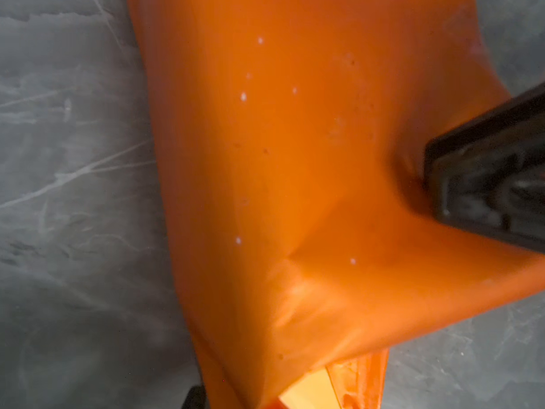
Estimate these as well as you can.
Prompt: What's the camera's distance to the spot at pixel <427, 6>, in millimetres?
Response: 130

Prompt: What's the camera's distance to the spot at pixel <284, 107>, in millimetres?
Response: 77

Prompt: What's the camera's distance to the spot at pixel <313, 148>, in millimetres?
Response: 78

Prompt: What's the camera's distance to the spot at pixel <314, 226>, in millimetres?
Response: 71

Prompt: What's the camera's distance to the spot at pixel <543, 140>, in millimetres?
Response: 71

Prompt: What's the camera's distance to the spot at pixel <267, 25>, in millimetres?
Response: 82

